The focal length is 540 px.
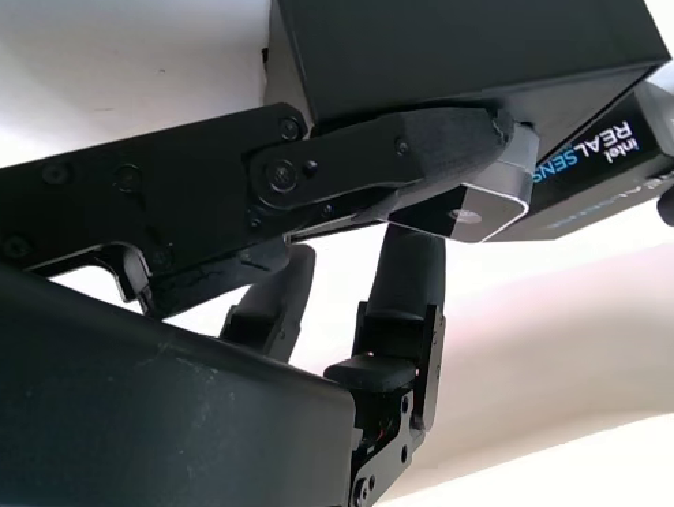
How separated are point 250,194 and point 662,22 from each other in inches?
7.09

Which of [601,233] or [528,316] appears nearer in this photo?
[601,233]

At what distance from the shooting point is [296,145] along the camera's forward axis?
0.091 m

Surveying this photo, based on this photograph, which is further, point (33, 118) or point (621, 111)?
point (621, 111)

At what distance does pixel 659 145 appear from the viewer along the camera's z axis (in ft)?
0.685

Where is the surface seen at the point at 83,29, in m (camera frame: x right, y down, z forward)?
(-0.057, -0.051, 0.118)

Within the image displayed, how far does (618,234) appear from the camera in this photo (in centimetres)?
63.9

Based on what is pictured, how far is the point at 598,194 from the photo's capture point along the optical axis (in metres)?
0.241

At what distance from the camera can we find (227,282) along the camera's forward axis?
3.48 inches

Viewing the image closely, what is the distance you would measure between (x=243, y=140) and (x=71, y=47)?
0.214ft

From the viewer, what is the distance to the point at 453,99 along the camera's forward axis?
0.372 feet

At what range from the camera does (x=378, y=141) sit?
98 millimetres

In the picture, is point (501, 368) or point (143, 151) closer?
point (143, 151)

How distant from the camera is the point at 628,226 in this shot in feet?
1.983

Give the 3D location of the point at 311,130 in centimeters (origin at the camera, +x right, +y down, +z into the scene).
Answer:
(-0.5, -2.5, 11.0)

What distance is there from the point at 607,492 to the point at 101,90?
96.3 centimetres

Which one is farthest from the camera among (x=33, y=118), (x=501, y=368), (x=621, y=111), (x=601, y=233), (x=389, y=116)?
(x=501, y=368)

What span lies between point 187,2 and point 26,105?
53 millimetres

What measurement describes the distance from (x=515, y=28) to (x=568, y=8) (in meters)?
0.015

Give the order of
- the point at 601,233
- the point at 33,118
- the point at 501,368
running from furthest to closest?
the point at 501,368
the point at 601,233
the point at 33,118

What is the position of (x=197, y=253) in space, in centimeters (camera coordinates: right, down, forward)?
(-2.1, 0.0, 8.1)

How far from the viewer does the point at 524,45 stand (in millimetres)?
119

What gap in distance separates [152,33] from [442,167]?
0.077m
